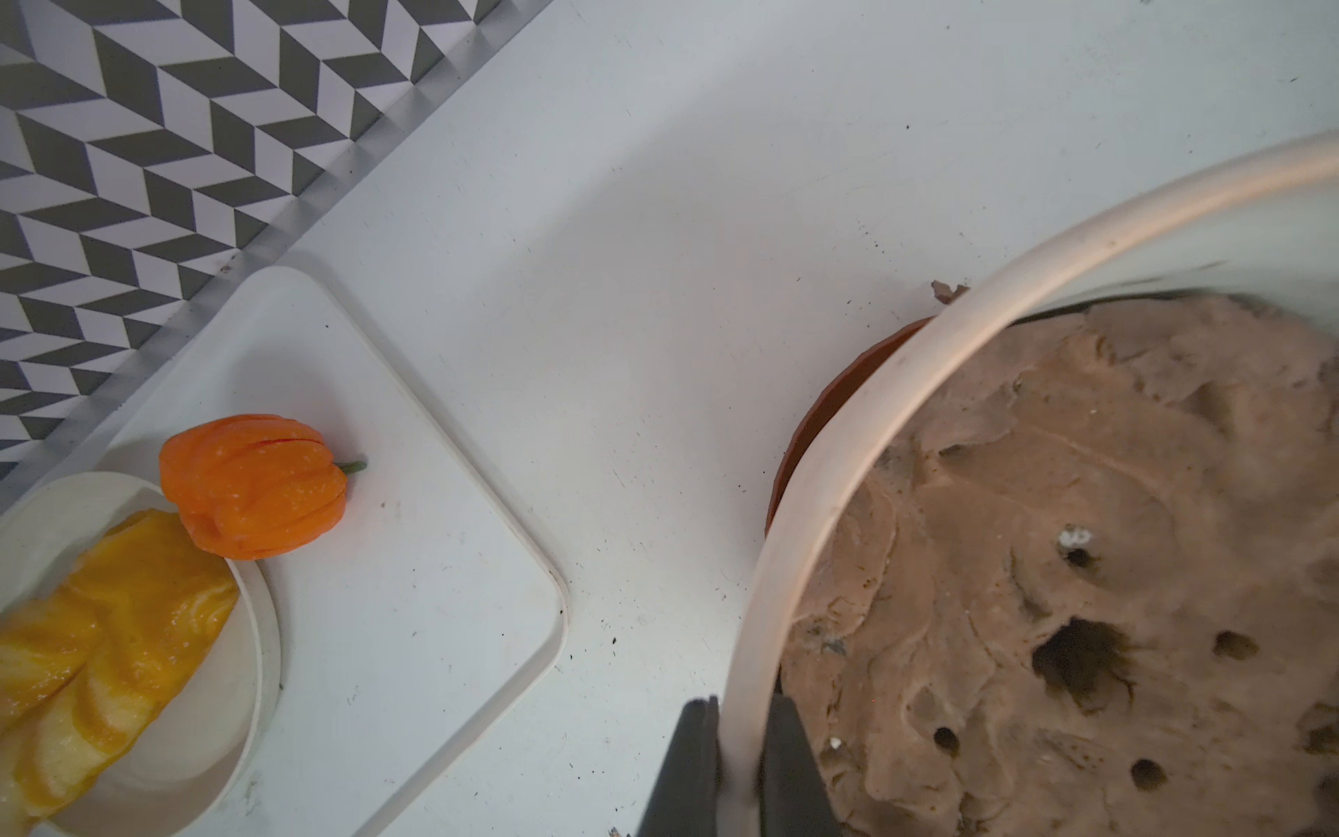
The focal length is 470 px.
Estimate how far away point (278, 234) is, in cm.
28.4
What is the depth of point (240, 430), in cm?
21.7
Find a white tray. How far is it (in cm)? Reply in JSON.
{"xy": [420, 579], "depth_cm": 24.7}
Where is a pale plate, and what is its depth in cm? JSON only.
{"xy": [269, 653], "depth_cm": 25.3}
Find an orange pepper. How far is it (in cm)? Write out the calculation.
Location: (253, 492)
Opposite edges: (246, 415), (281, 553)
Span in pixels = sqrt((281 - 246)^2 + (553 - 415)^2) = 142 px
True span ≈ 6.4 cm
Distance from the camera = focal length * true span / span in pixels = 470 * 6.4 / 142 = 21.2 cm
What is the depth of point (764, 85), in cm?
22.6
